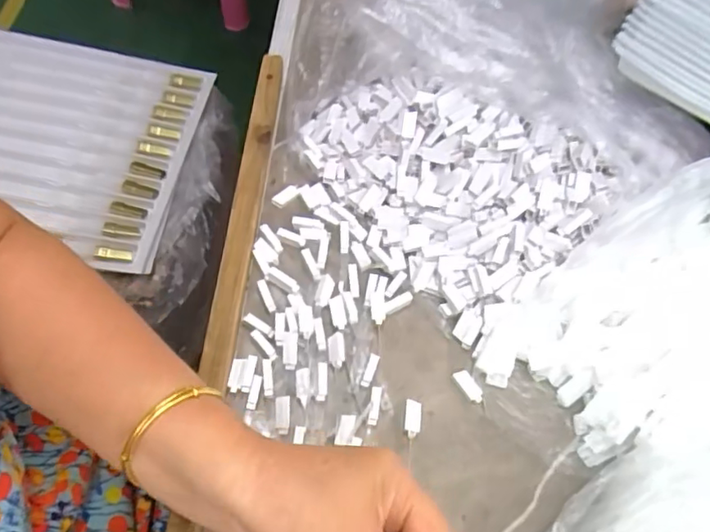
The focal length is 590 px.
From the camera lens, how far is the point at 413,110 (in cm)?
47.8

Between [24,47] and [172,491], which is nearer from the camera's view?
[172,491]

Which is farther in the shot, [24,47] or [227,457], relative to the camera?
[24,47]

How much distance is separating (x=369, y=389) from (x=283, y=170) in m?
0.204

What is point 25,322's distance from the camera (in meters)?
0.290

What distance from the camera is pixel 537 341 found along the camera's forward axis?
0.417 m

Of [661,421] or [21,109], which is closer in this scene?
[661,421]

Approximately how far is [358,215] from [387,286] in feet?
0.225

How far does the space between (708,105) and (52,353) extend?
0.460m

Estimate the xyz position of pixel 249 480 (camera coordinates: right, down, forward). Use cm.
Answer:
(-4.6, 9.2, 24.8)

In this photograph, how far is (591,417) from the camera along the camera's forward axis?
405 mm

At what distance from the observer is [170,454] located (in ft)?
0.855

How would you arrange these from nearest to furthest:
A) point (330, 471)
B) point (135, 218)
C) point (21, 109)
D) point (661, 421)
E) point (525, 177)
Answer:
point (330, 471), point (661, 421), point (525, 177), point (135, 218), point (21, 109)

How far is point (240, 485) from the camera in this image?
0.247 metres

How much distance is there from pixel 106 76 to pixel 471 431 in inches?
26.21

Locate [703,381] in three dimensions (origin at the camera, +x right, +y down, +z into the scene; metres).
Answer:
(0.227, 0.076, 0.397)

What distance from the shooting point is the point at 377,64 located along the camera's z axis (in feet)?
1.623

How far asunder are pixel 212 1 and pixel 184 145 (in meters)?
0.988

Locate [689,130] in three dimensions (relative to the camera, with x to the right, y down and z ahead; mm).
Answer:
(262, -107, 478)

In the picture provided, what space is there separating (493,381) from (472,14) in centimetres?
27.7

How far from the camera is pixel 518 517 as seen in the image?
382mm

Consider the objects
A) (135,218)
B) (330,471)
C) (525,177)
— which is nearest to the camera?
(330,471)

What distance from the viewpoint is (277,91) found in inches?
20.15
